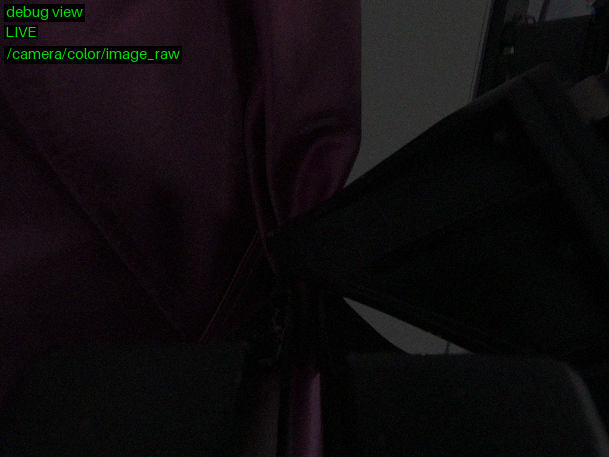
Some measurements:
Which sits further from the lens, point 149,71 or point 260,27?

point 260,27

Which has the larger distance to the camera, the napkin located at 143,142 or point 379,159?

point 379,159

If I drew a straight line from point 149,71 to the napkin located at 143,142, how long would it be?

about 2.0 cm

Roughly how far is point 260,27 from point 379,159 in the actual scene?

about 10.0 cm

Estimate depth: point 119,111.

about 9.5 cm

